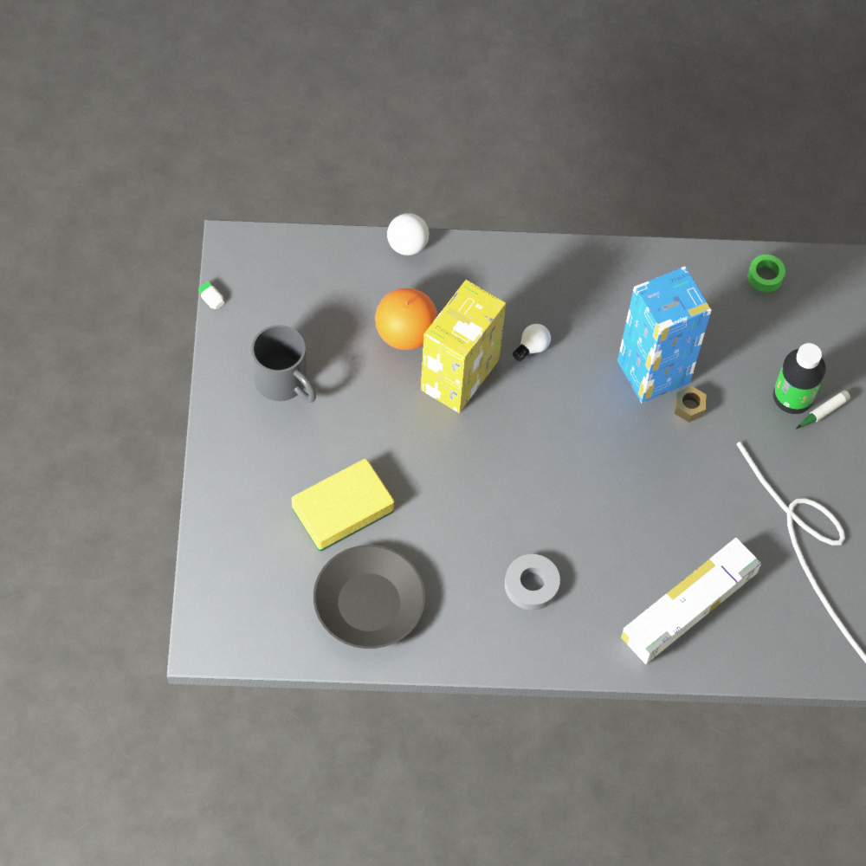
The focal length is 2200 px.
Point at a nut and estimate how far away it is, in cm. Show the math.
Location: (690, 396)
Edges: (690, 387), (690, 421)
Size in the image = 421 - 387 = 34 px
Actual size ≈ 4.7 cm
Distance from the camera = focal length × actual size / size in the image = 2200 × 4.7 / 34 = 304.1 cm
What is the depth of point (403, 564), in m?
2.788
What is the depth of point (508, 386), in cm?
292.9
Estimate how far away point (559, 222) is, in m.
4.156
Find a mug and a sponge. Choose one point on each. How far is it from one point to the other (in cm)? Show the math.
Mug: at (281, 365), depth ≈ 292.8 cm
Sponge: at (343, 505), depth ≈ 280.7 cm
Difference in the image plane ≈ 20.3 cm
Depth difference = 292.8 - 280.7 = 12.1 cm
Distance = √(difference in the image plane² + depth difference²) = √(20.3² + 12.1²) = 23.6 cm
